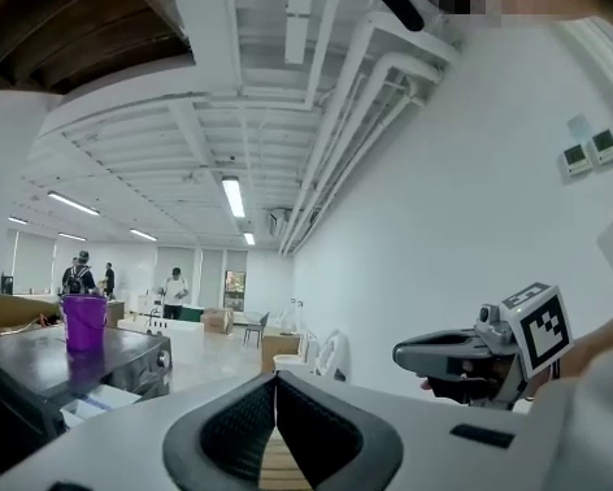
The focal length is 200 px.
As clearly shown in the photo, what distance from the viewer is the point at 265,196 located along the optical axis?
3.228m

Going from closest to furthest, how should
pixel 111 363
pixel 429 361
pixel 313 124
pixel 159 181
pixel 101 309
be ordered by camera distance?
pixel 429 361
pixel 111 363
pixel 101 309
pixel 313 124
pixel 159 181

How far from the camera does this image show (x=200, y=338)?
297.2 centimetres

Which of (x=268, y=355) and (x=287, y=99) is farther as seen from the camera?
(x=268, y=355)

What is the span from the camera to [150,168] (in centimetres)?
213.0

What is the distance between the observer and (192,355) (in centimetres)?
252.7

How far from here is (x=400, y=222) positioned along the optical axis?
1305 millimetres

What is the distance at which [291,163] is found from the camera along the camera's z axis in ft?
7.738

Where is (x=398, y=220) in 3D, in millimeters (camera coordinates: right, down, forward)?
(636, -183, 1336)

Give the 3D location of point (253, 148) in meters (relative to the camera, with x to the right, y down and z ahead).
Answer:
(-0.559, -1.107, 2.063)

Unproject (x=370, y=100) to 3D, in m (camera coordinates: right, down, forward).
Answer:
(0.421, -0.904, 1.094)

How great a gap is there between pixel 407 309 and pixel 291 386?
1245 millimetres

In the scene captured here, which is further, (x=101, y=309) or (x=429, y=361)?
(x=101, y=309)

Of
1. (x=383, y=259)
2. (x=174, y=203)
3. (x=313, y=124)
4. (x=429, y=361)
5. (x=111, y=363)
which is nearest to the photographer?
(x=429, y=361)

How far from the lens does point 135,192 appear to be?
2624mm

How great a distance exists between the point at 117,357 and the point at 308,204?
2518 millimetres

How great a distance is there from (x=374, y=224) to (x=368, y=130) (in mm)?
763

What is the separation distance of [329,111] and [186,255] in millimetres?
4332

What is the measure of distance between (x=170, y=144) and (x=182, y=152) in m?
0.181

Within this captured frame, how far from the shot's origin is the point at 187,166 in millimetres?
2150

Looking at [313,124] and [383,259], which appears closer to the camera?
[383,259]

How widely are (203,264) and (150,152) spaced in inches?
113.54

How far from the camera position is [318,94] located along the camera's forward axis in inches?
55.00
